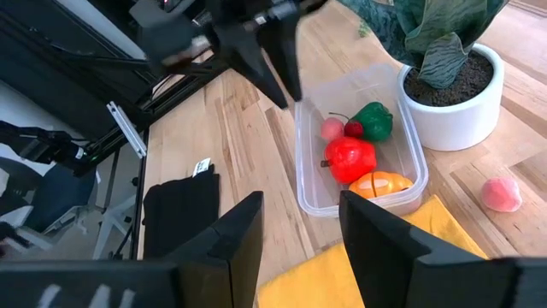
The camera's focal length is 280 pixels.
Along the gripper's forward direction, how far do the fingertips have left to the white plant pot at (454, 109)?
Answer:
That'd be 16.1 centimetres.
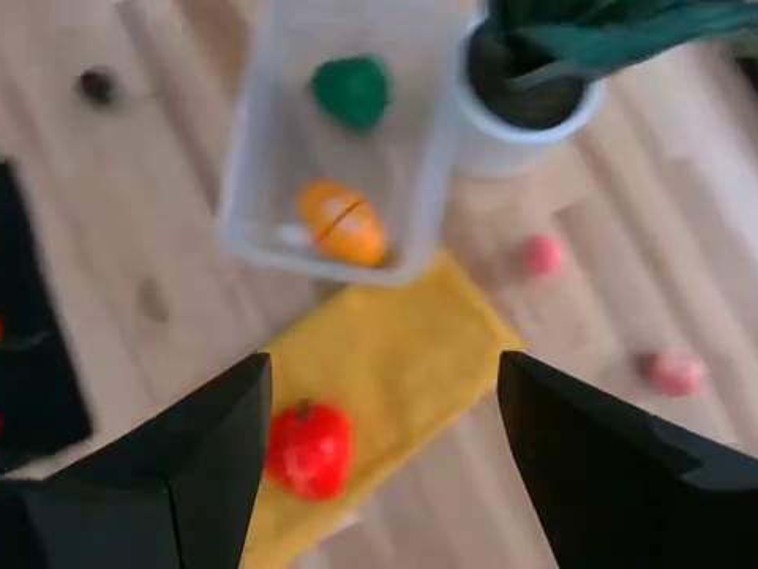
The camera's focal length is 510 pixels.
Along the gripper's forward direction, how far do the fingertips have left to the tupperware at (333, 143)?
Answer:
That'd be 29.4 centimetres.
